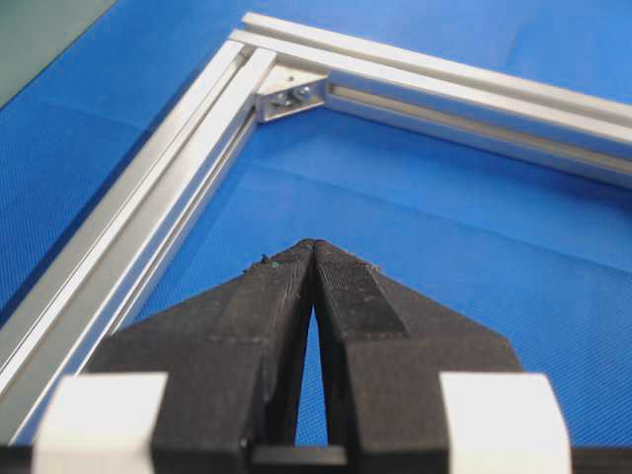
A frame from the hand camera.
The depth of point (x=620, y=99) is 365 millimetres.
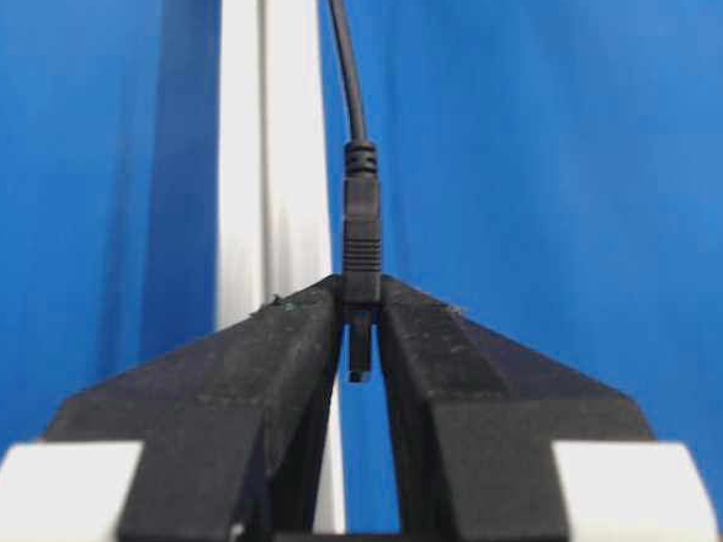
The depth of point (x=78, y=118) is 252 millimetres.
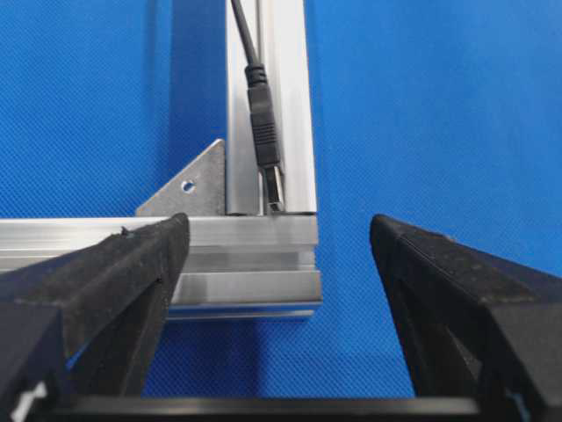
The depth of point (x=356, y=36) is 245 millimetres.
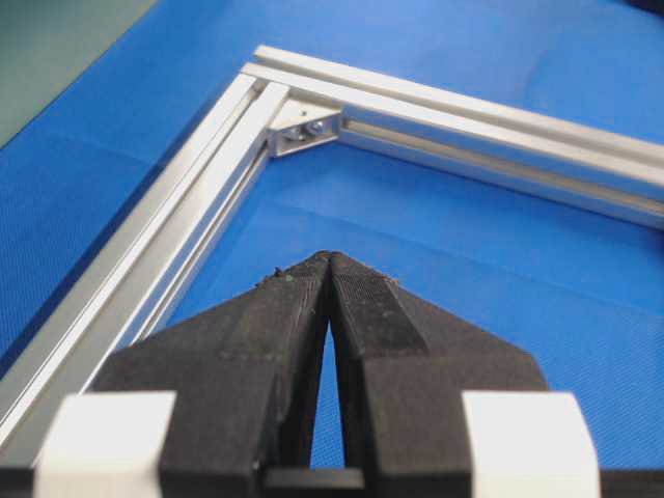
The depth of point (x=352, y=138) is 366 millimetres.
